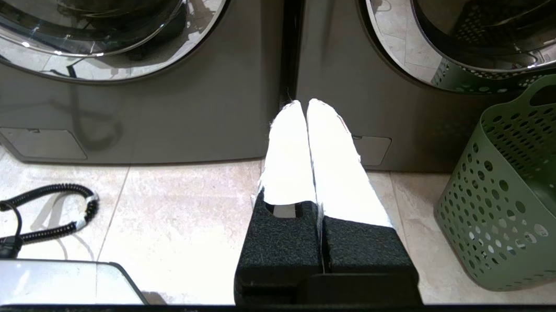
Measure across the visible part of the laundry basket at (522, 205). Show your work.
Actual size ≈ 34.4 cm
Edges: (522, 94), (522, 286)
Size in the image = 286 - 94 = 192 px
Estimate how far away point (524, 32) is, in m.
0.56
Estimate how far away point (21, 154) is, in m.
0.81
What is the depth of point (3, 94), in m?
0.66
